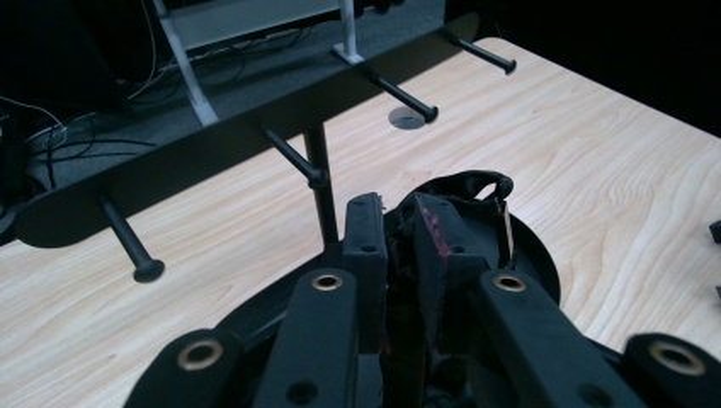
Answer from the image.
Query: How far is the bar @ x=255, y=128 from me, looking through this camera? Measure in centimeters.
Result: 15.8 centimeters.
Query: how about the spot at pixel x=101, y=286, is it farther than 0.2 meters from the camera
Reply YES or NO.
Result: YES.
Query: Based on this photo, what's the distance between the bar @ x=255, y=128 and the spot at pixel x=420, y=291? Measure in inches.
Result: 4.1 inches.
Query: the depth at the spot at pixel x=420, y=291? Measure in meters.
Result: 0.092 meters.
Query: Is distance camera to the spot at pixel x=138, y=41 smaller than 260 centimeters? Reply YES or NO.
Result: YES.
